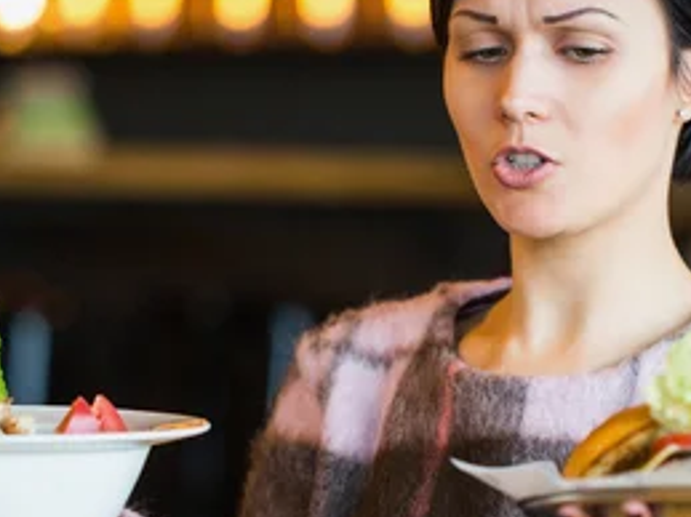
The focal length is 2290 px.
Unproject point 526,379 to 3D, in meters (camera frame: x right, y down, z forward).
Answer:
(0.11, 0.07, 1.40)

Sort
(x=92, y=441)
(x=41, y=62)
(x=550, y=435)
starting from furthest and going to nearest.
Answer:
(x=41, y=62) → (x=550, y=435) → (x=92, y=441)

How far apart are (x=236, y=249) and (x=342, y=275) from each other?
36cm

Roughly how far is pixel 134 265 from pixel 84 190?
86 centimetres

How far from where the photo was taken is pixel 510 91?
1324 mm

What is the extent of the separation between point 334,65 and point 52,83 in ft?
3.69

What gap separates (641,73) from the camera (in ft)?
4.39

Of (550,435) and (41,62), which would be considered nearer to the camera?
(550,435)

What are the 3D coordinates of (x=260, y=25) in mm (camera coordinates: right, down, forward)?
(-288, -790, 7755)

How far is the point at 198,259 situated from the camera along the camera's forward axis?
7.42m

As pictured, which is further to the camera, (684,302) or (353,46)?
(353,46)

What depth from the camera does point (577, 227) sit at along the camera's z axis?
4.46ft

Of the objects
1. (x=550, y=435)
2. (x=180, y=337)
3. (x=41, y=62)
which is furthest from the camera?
(x=41, y=62)

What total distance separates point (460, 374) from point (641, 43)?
0.24 meters

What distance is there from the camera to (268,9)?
25.4ft

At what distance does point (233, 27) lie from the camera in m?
7.78

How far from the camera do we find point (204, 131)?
787 cm

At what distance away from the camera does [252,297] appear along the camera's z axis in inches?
280

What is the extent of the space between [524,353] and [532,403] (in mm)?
50

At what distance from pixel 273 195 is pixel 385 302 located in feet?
17.4

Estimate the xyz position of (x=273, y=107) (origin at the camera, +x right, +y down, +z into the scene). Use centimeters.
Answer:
(-24, -51, 775)

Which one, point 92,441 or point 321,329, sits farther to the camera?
point 321,329

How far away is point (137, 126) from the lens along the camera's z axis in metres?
7.99
